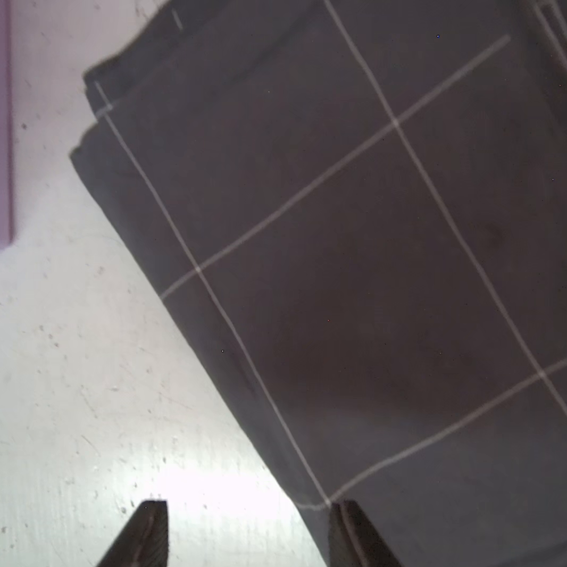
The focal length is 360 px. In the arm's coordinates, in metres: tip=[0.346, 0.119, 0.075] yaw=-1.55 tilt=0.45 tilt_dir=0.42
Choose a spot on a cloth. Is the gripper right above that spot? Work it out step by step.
Cloth: pixel (440, 209)
Spot straight below the gripper: (287, 434)
Offset right in the picture ~ 0.057 m
Offset up in the picture ~ 0.086 m
Picture right, in the arm's axes = (cos(yaw), sin(yaw)) = (cos(-1.55), sin(-1.55)) = (0.021, -1.000)
Picture up, in the arm's axes = (-sin(yaw), cos(yaw)) = (1.000, 0.021)
Move = offset right * picture right + offset up * picture up = 0.057 * (0.021, -1.000) + 0.086 * (1.000, 0.021) = (0.087, -0.055) m
New position = tip + move = (0.346, 0.119) + (0.087, -0.055) = (0.433, 0.064) m
Length of the move = sqrt(0.087**2 + (-0.055)**2) = 0.103 m
Lined up (within 0.02 m)? 0.103 >= 0.02, so no
